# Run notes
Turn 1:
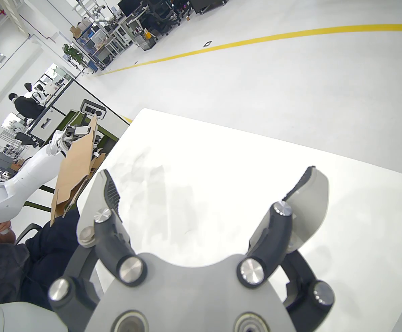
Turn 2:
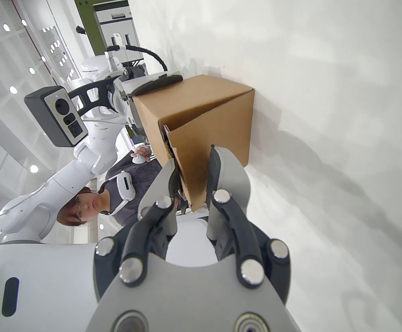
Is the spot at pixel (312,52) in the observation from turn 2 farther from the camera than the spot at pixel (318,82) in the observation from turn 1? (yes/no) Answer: no
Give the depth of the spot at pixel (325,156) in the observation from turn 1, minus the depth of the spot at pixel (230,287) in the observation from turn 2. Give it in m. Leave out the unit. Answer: 0.250
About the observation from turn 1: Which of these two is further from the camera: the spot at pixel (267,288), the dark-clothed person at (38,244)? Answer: dark-clothed person at (38,244)
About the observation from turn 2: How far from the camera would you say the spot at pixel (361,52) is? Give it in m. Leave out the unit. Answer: 0.053
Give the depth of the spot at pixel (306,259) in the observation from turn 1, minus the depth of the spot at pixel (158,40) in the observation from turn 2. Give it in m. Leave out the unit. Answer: -0.039
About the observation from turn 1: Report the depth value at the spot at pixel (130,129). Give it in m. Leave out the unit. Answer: 0.823
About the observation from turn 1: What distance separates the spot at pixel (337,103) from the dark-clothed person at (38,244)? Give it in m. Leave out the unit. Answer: 1.950
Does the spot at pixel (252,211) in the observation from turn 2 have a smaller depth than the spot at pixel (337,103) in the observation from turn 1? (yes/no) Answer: yes
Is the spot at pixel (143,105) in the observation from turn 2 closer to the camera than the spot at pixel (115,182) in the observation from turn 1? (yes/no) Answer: yes
